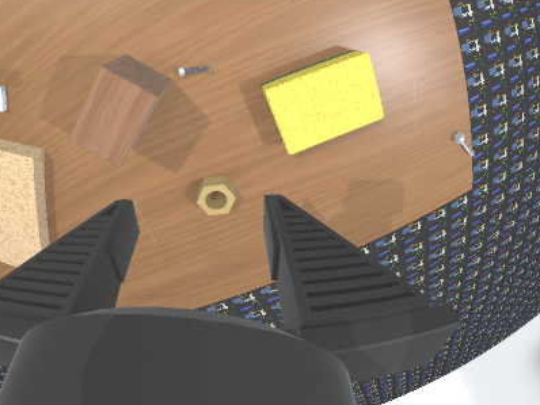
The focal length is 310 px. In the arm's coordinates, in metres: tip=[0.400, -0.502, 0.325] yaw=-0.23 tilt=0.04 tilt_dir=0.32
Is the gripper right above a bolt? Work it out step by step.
Bolt: pixel (193, 69)
Spot straight below the gripper: (209, 76)
Error right in the picture ≈ -0.015 m
Error up in the picture ≈ 0.008 m
Picture right, in the arm's axes = (cos(yaw), sin(yaw)) = (cos(-0.23), sin(-0.23)) = (0.974, -0.228)
Picture up, in the arm's axes = (-sin(yaw), cos(yaw)) = (0.228, 0.974)
Move = error right × picture right + error up × picture up = -0.015 × (0.974, -0.228) + 0.008 × (0.228, 0.974) = (-0.013, 0.011) m
Goal = tip + move = (0.400, -0.502) + (-0.013, 0.011) = (0.387, -0.491) m
Length of the move = √((-0.013)² + 0.011²) = 0.017 m
Lined up (within 0.02 m)? 0.017 < 0.02, so yes
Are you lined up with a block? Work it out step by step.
Block: pixel (118, 107)
Spot straight below the gripper: (209, 76)
Error right in the picture ≈ -0.071 m
Error up in the picture ≈ -0.005 m
Picture right, in the arm's axes = (cos(yaw), sin(yaw)) = (cos(-0.23), sin(-0.23)) = (0.974, -0.228)
Picture up, in the arm's axes = (-sin(yaw), cos(yaw)) = (0.228, 0.974)
Move = error right × picture right + error up × picture up = -0.071 × (0.974, -0.228) + (-0.005) × (0.228, 0.974) = (-0.070, 0.011) m
Goal = tip + move = (0.400, -0.502) + (-0.070, 0.011) = (0.330, -0.491) m
Length of the move = √((-0.070)² + 0.011²) = 0.071 m
Lined up (within 0.02 m)? 0.071 ≥ 0.02, so no
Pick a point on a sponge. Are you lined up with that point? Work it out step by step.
Sponge: pixel (323, 100)
Spot straight below the gripper: (209, 76)
Error right in the picture ≈ 0.110 m
Error up in the picture ≈ -0.021 m
Picture right, in the arm's axes = (cos(yaw), sin(yaw)) = (cos(-0.23), sin(-0.23)) = (0.974, -0.228)
Picture up, in the arm's axes = (-sin(yaw), cos(yaw)) = (0.228, 0.974)
Move = error right × picture right + error up × picture up = 0.110 × (0.974, -0.228) + (-0.021) × (0.228, 0.974) = (0.102, -0.046) m
Goal = tip + move = (0.400, -0.502) + (0.102, -0.046) = (0.502, -0.548) m
Length of the move = √(0.102² + (-0.046)²) = 0.112 m
Lined up (within 0.02 m)? 0.112 ≥ 0.02, so no
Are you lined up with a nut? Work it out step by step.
Nut: pixel (219, 203)
Spot straight below the gripper: (209, 76)
Error right in the picture ≈ 0.002 m
Error up in the picture ≈ -0.146 m
Picture right, in the arm's axes = (cos(yaw), sin(yaw)) = (cos(-0.23), sin(-0.23)) = (0.974, -0.228)
Picture up, in the arm's axes = (-sin(yaw), cos(yaw)) = (0.228, 0.974)
Move = error right × picture right + error up × picture up = 0.002 × (0.974, -0.228) + (-0.146) × (0.228, 0.974) = (-0.031, -0.143) m
Goal = tip + move = (0.400, -0.502) + (-0.031, -0.143) = (0.369, -0.645) m
Length of the move = √((-0.031)² + (-0.143)²) = 0.146 m
Lined up (within 0.02 m)? 0.146 ≥ 0.02, so no
